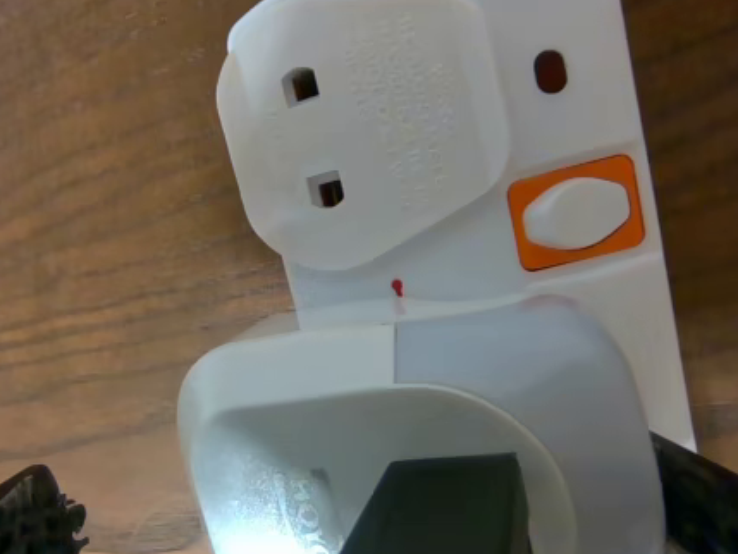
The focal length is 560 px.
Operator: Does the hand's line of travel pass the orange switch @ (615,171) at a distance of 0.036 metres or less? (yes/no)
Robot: No.
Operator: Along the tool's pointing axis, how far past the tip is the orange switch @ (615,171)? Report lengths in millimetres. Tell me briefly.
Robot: Looking down the gripper's axis, the fingertips are behind the orange switch @ (615,171) by 21 millimetres.
